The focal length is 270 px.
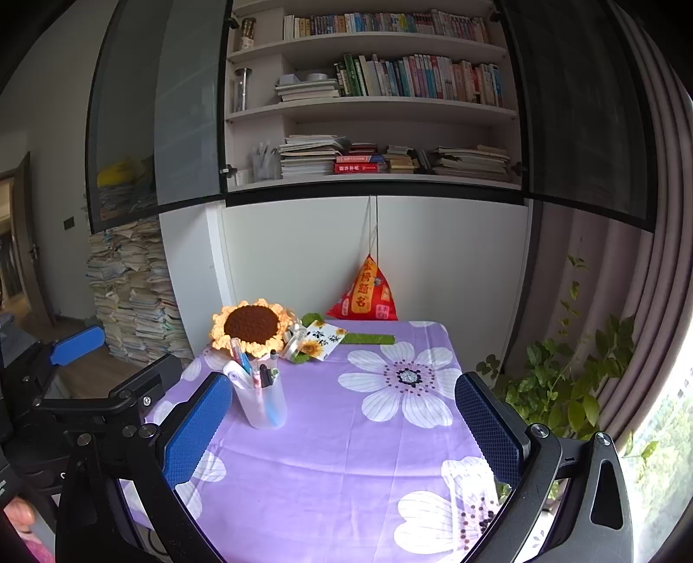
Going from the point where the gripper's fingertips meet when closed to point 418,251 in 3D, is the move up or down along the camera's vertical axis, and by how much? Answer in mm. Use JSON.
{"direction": "up", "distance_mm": 177}

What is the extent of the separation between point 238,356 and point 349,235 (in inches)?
21.71

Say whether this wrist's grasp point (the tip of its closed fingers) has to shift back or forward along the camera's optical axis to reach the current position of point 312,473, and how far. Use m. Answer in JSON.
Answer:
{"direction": "forward", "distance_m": 0.180}

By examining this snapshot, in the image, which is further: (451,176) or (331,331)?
(451,176)

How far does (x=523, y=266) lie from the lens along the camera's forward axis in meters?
0.792

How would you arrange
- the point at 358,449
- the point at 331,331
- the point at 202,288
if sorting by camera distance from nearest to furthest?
the point at 358,449 → the point at 331,331 → the point at 202,288

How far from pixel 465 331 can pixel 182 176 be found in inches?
45.58

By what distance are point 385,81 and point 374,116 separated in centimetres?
16.2

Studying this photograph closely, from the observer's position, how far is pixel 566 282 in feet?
2.000

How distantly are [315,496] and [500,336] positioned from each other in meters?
0.918

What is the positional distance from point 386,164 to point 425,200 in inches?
7.88

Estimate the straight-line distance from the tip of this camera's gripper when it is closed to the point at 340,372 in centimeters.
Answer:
40.4

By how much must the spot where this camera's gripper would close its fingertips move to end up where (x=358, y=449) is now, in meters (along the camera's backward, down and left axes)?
(-0.218, 0.190, -0.020)

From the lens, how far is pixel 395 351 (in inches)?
22.47

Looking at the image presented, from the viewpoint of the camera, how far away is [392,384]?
476mm

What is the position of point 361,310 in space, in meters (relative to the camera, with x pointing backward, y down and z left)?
(-0.741, 0.040, -0.048)

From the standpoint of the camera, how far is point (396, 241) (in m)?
0.814

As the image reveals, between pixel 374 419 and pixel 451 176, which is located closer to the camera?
pixel 374 419

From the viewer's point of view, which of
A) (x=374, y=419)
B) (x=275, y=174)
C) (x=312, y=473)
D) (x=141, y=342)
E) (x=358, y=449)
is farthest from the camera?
(x=141, y=342)

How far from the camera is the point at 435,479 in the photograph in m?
0.285

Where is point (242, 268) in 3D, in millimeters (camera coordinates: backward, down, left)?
(-902, -97, 362)

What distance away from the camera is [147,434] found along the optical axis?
6.2cm

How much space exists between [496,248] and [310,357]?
68.8cm

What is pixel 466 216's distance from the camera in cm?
75.4

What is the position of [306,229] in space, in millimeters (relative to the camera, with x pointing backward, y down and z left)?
(-824, -211, 119)

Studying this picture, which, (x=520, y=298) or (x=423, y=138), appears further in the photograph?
(x=423, y=138)

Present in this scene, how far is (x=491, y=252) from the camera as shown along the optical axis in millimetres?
789
